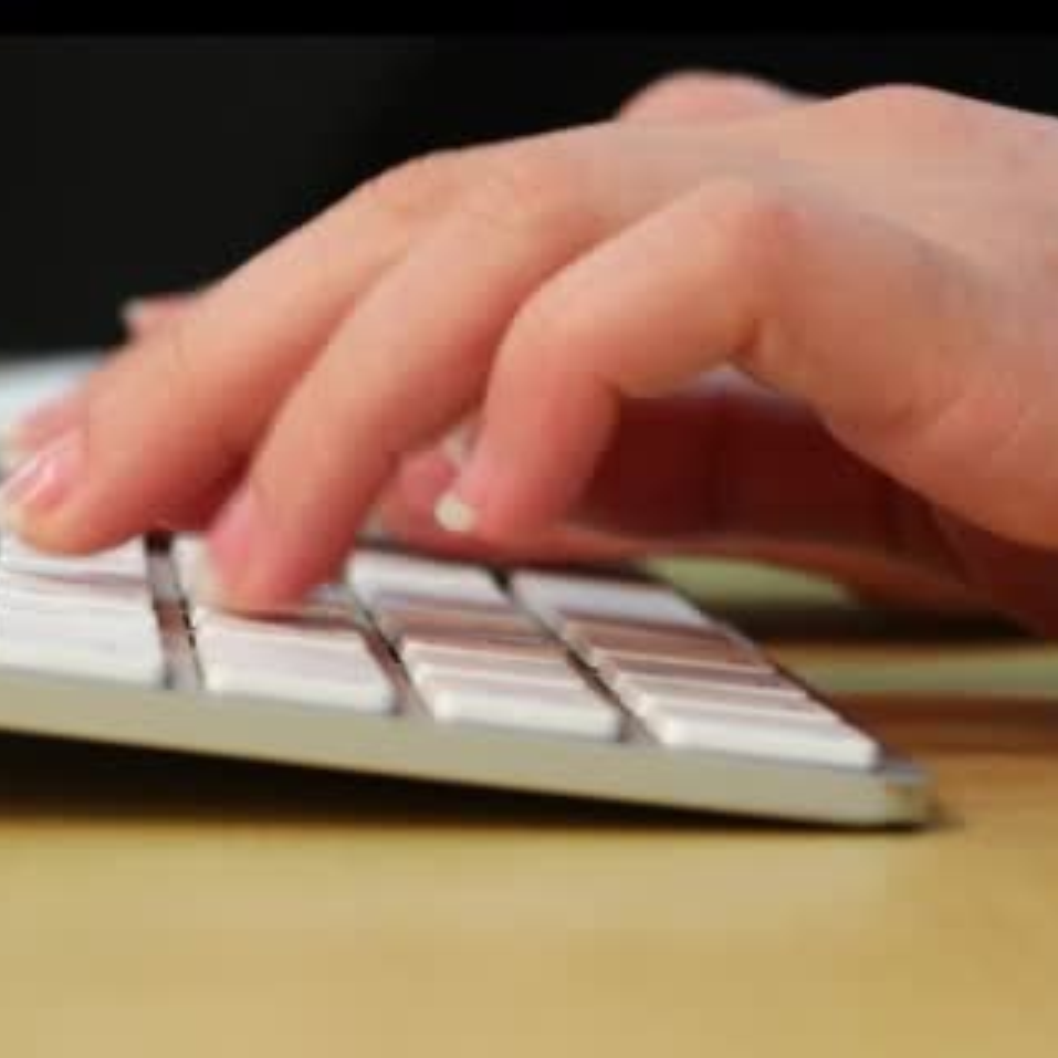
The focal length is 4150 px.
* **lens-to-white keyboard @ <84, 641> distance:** 32 cm
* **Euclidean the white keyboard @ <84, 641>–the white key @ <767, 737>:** 5 cm
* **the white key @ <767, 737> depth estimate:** 33 cm
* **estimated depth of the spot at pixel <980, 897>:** 31 cm
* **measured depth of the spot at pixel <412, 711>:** 33 cm
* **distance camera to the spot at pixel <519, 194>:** 34 cm
